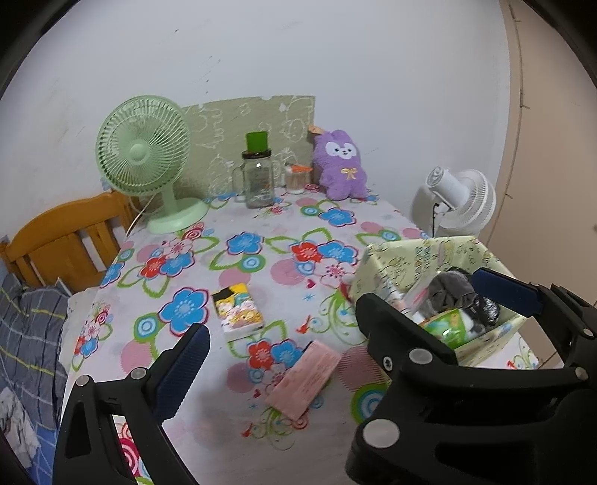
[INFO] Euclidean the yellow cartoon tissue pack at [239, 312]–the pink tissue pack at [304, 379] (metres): 0.114
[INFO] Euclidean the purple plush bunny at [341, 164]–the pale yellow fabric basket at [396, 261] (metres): 0.391
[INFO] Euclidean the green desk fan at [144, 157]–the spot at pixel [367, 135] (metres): 0.639
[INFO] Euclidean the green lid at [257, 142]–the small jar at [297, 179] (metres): 0.165
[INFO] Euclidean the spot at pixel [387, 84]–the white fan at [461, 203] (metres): 0.484
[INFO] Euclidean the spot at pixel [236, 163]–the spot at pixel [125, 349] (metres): 0.552
